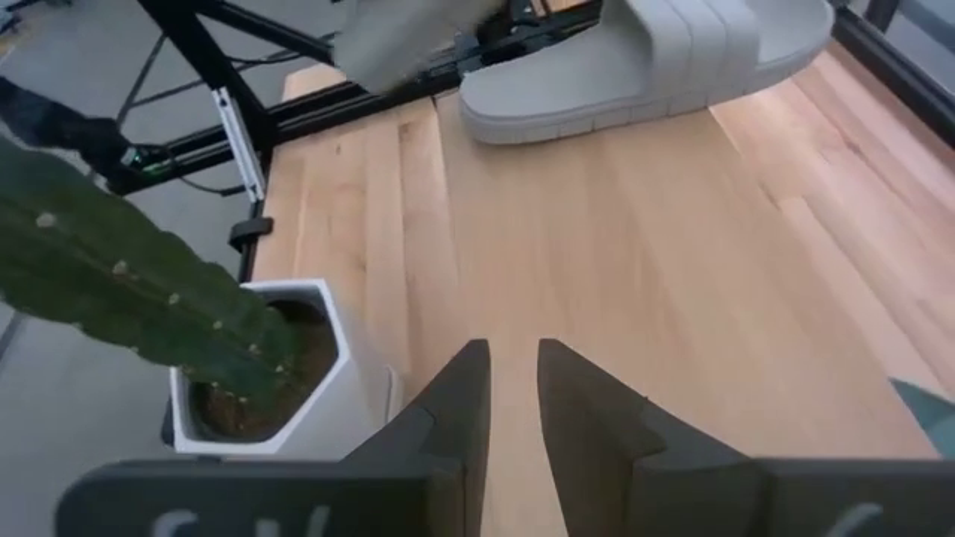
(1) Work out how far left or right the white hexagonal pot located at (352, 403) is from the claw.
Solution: Left by 95 millimetres
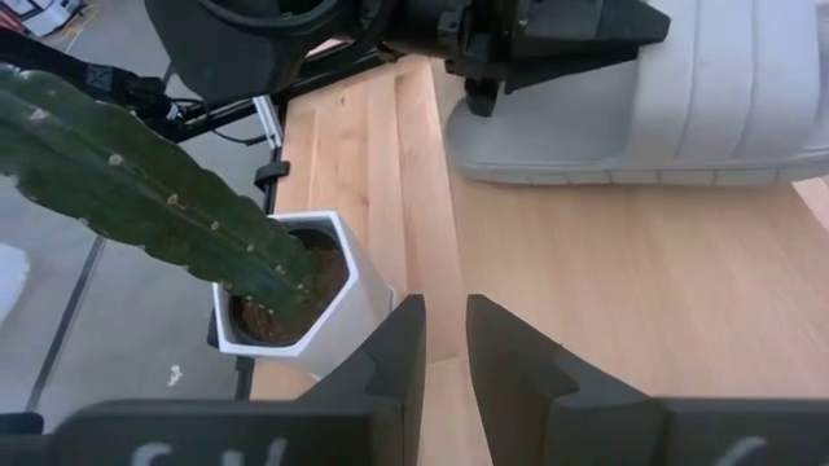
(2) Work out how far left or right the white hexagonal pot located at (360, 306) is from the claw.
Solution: Left by 51 millimetres
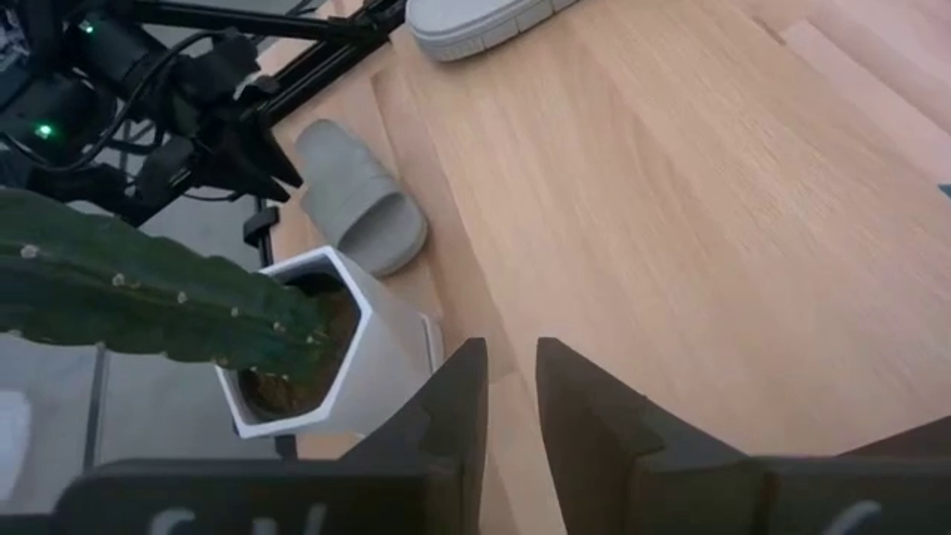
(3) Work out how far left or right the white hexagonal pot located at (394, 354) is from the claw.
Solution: Left by 66 millimetres
